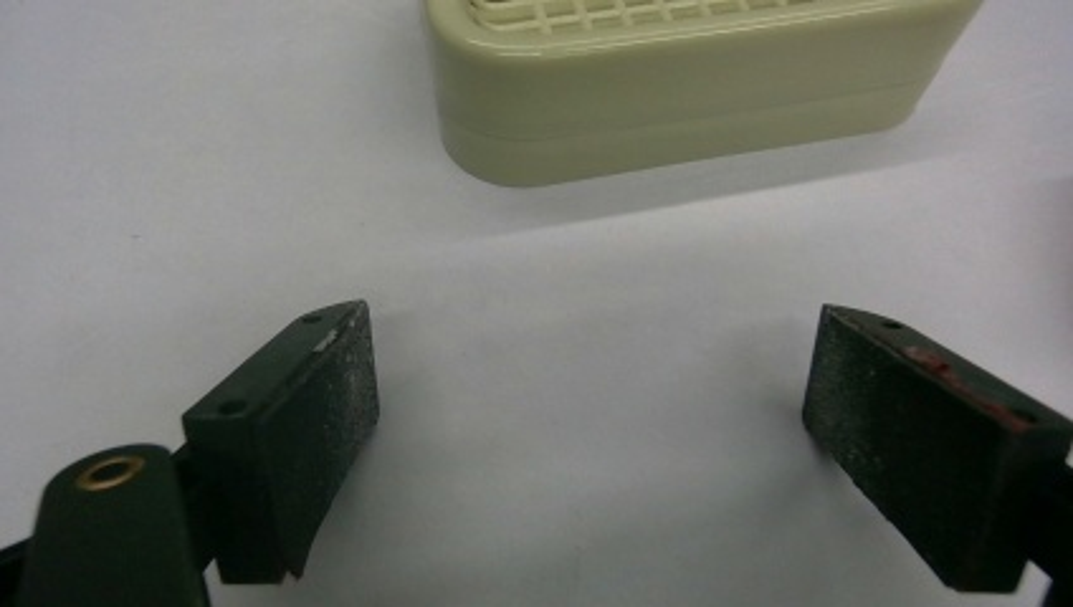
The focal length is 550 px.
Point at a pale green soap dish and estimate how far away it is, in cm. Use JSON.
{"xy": [593, 87], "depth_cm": 10.6}
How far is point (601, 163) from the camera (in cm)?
12.2
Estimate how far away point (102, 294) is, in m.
0.11
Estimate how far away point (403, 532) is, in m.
0.09
